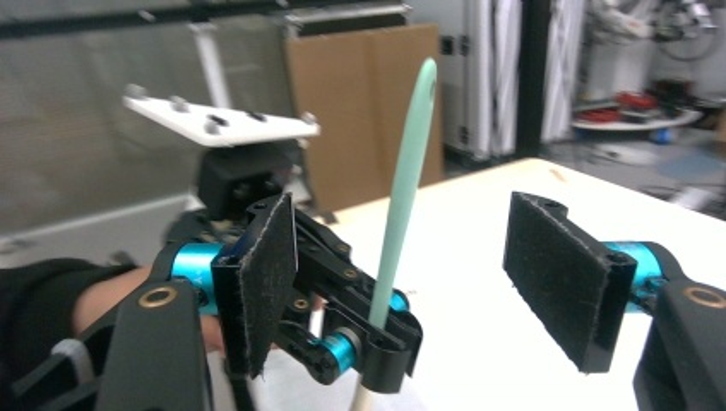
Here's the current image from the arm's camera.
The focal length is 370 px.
Is the surface at <50, 117> more in the foreground than the surface at <601, 261>? Write 1 for yes and 0 for no. 0
camera to the surface at <309, 386> distance pls
Measure in cm. Use a full sentence. From where the picture was taken, the surface at <309, 386> is about 30.6 cm away.
Please report the distance between the lens and the surface at <461, 244>. Measure in cm. Use a full sentence. The z-distance from the camera to the surface at <461, 244> is 47.1 cm.
nearer the camera? the surface at <158, 204> or the surface at <362, 312>
Use a full sentence. Comparing how far the surface at <158, 204> and the surface at <362, 312> are from the camera, the nearer is the surface at <362, 312>.
